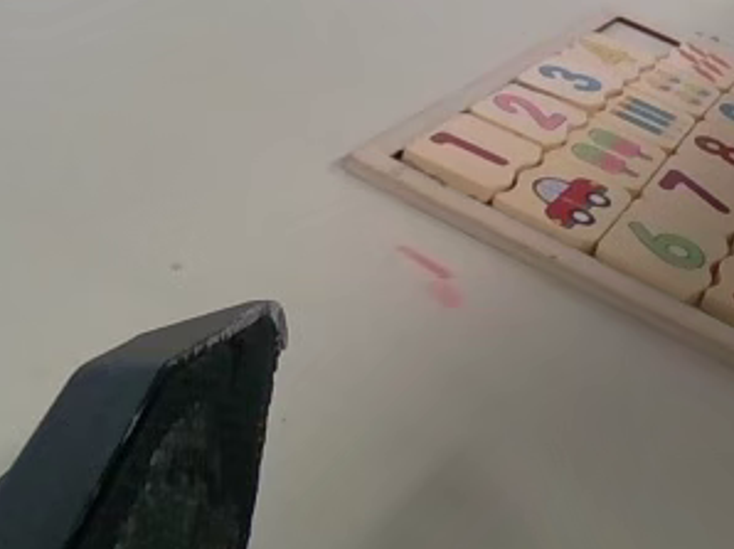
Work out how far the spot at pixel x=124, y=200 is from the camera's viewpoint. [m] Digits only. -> 0.211
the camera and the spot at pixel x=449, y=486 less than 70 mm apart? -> No.
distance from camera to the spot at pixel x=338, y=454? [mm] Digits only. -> 168
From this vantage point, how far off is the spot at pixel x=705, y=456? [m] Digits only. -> 0.186
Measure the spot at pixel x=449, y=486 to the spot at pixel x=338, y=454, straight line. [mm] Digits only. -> 20
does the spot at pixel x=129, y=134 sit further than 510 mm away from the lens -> No.
